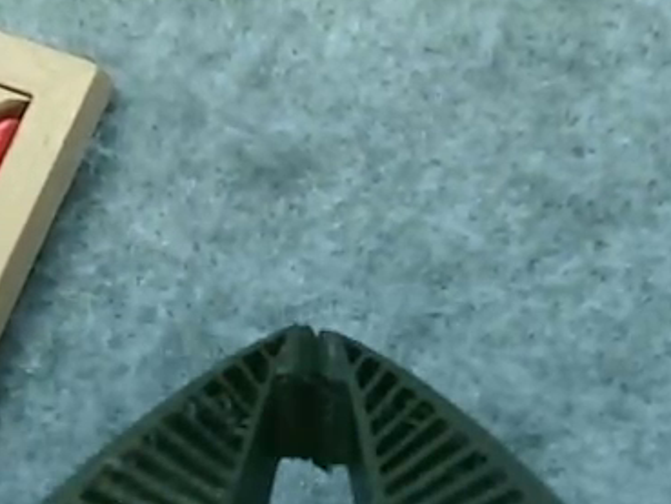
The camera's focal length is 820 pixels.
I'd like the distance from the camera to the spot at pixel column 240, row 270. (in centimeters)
roughly 15.2 centimeters
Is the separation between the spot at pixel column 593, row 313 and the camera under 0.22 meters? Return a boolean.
true
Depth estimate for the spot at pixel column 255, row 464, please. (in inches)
roughly 4.1 inches
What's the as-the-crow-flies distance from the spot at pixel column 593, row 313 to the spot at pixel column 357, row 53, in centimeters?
roughly 6.6 centimeters
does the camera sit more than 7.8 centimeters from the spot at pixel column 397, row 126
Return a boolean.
true
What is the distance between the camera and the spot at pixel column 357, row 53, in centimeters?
roughly 15.7 centimeters
